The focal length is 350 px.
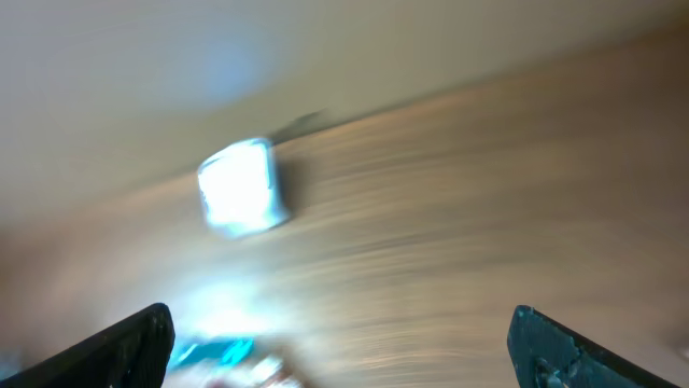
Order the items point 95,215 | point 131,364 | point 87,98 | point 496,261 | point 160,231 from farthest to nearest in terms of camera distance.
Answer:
1. point 95,215
2. point 160,231
3. point 87,98
4. point 496,261
5. point 131,364

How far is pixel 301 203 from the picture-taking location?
0.576 meters

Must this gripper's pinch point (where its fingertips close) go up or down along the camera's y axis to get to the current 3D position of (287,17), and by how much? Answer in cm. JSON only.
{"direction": "up", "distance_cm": 25.0}

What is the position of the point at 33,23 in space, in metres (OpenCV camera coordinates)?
(-0.341, -0.188, 0.385)

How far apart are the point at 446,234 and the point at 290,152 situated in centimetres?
30.4

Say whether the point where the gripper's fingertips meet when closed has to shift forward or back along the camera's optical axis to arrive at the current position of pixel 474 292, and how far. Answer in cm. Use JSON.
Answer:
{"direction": "forward", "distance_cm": 34.8}

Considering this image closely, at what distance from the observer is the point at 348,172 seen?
0.571 metres

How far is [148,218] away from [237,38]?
1.355 feet

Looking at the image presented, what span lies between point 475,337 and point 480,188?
0.654 ft

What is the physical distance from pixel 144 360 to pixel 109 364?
0.044 feet

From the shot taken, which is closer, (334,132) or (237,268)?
(237,268)

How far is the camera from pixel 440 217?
49.4 centimetres

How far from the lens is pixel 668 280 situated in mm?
387

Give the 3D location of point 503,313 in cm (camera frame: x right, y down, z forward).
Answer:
(19.8, 14.6, 42.4)

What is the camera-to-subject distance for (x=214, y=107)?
54.5 centimetres

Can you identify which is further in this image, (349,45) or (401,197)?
(401,197)

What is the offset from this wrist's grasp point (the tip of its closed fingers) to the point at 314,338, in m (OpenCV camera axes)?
(-0.036, 0.167, 0.388)

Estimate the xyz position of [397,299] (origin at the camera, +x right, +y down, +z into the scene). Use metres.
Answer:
(0.076, 0.142, 0.469)

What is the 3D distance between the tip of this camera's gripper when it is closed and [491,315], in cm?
39.7

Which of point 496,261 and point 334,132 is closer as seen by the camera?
point 496,261

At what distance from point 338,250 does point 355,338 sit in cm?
12.5

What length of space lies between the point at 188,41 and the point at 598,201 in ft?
1.816

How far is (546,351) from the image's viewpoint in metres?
0.078

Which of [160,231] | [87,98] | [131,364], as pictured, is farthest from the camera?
[160,231]

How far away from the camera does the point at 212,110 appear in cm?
54.9

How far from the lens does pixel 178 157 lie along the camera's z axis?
645mm

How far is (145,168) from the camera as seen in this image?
0.661 meters
